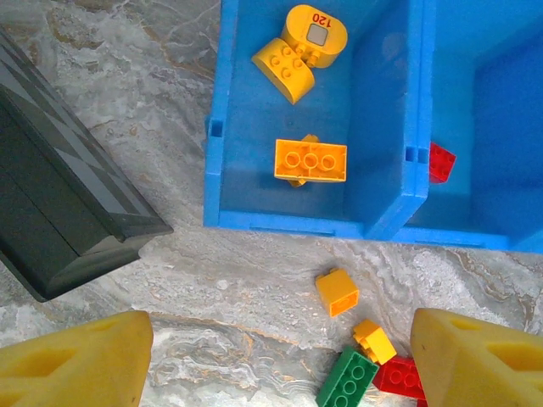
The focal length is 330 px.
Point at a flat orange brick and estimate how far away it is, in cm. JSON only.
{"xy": [310, 158], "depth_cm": 29.0}
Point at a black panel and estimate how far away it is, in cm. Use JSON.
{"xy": [68, 212], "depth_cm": 14.4}
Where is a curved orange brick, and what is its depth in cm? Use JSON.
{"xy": [284, 66], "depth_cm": 32.6}
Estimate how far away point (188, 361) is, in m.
0.316
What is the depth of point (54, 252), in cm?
14.2
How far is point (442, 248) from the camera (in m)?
0.371
